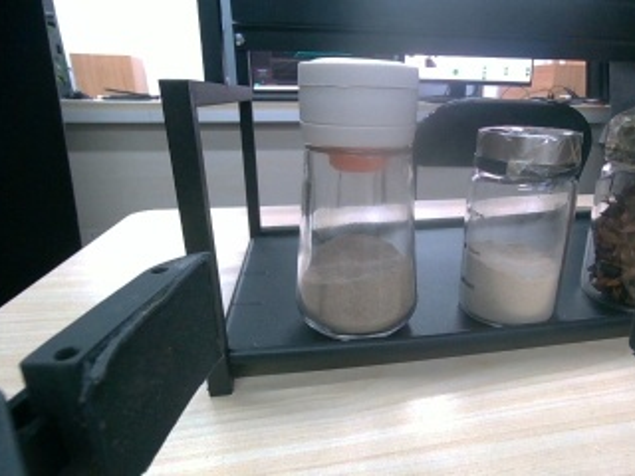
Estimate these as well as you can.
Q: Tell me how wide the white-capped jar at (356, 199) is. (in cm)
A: Around 6.5 centimeters, I'd say.
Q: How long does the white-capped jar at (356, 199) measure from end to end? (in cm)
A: Looks like 15.5 centimeters.
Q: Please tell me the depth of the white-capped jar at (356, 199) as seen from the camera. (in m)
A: Roughly 0.233 meters.
